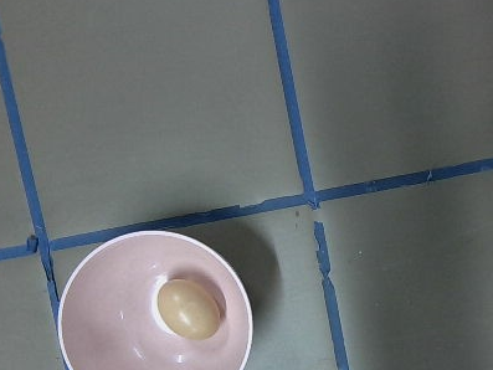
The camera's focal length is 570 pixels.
- i wonder if the egg is wider than 7 centimetres
A: Yes
B: No
- B
- Guess how far the egg is from the lens.
A: 80.7 centimetres
B: 46.8 centimetres
- B
